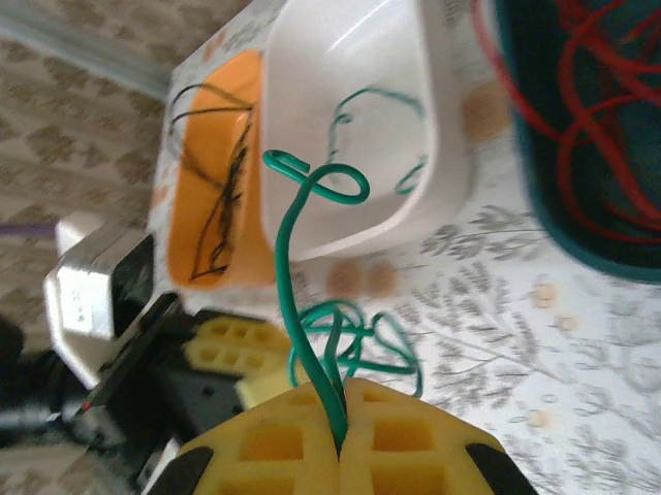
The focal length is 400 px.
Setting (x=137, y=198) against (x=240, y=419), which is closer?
(x=240, y=419)

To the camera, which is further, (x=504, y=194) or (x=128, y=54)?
(x=128, y=54)

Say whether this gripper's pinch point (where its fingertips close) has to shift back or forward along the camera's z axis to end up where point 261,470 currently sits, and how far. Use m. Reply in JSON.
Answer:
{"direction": "back", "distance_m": 0.035}

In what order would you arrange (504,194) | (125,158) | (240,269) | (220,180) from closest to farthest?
(504,194), (240,269), (220,180), (125,158)

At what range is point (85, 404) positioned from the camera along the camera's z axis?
17.8 centimetres

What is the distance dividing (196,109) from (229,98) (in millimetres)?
42

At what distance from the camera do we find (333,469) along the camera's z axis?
2.29 inches

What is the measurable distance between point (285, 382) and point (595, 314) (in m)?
0.16

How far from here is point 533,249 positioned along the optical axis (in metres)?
0.23

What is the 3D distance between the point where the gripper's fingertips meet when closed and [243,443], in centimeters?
3.2

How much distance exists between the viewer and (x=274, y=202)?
0.33 m

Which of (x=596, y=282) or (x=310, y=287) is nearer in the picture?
(x=596, y=282)

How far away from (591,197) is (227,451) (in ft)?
0.70

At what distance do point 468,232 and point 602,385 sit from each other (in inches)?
4.45

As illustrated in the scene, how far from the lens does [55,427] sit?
0.21m

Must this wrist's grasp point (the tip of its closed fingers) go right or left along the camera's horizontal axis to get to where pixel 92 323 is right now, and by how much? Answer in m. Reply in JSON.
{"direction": "left", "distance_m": 0.108}

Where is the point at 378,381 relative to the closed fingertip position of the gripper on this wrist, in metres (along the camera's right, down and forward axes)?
(0.032, 0.064, 0.206)

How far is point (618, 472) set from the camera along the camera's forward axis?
0.623ft

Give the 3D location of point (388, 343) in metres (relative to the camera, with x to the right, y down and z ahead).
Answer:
(0.041, 0.072, 0.298)

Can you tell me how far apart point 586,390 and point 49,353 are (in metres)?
0.30

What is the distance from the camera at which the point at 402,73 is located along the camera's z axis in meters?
0.33

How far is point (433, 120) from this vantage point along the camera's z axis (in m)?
0.22

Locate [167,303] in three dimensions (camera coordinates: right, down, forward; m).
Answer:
(-0.104, 0.035, 0.251)

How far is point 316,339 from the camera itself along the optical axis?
345 mm

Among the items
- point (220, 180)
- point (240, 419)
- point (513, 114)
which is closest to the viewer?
point (240, 419)

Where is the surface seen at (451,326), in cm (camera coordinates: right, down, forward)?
(7.8, 5.2, 26.4)
